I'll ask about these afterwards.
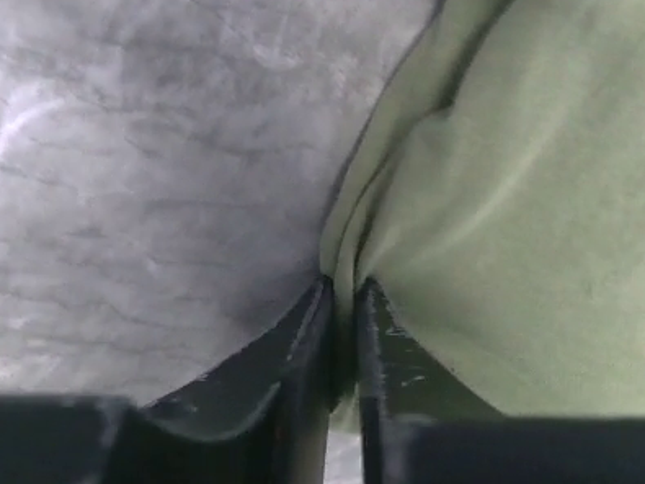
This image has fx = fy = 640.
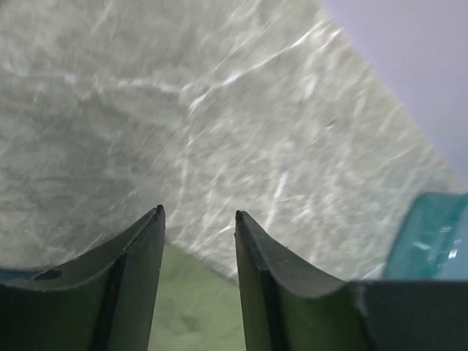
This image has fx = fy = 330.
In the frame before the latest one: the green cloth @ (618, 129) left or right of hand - right
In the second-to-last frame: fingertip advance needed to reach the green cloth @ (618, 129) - 3.2 centimetres
